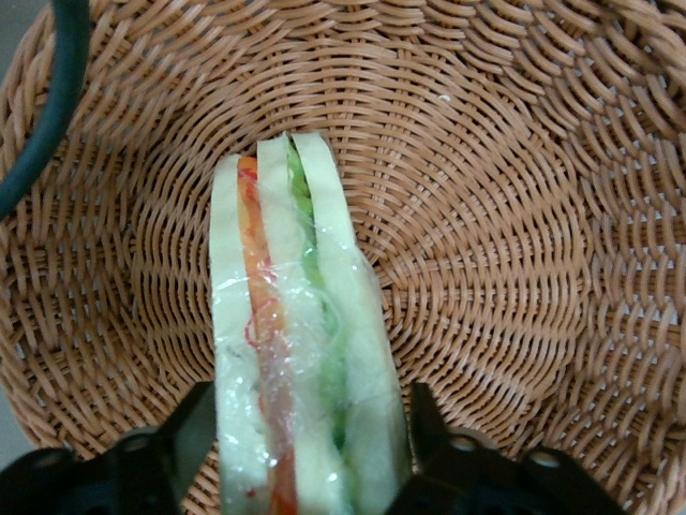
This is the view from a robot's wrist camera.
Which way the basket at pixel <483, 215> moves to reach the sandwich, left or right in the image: left.
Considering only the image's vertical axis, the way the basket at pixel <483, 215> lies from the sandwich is up.
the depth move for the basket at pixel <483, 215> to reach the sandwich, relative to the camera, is closer
